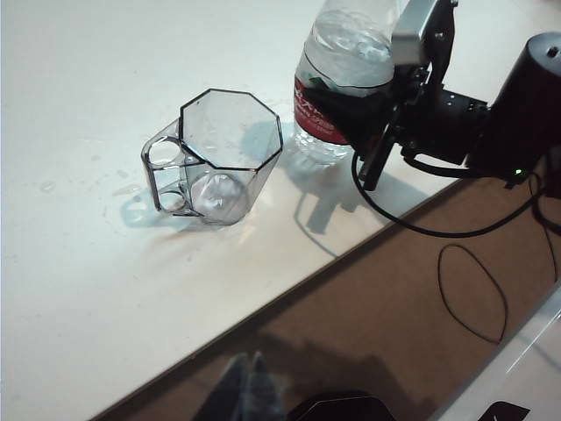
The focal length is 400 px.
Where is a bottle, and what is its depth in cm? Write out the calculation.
Location: (345, 59)
Opposite edges: (296, 68), (380, 85)
Apparent size = √((380 - 296)² + (85 - 68)²) = 86 px
Actual size ≈ 7.4 cm
Distance from the camera = focal length × actual size / apparent size = 400 × 7.4 / 86 = 34.4 cm
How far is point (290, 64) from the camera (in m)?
0.515
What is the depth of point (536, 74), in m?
0.276
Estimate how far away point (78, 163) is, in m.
0.371
